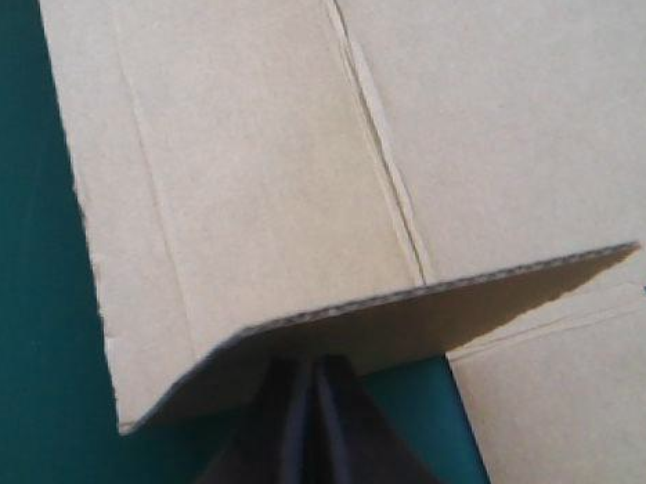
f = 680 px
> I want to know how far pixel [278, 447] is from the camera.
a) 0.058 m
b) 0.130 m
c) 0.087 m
c
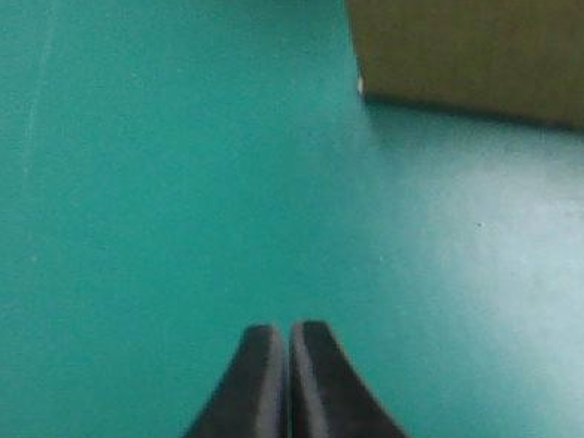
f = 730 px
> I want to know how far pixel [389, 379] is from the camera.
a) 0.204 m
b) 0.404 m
a
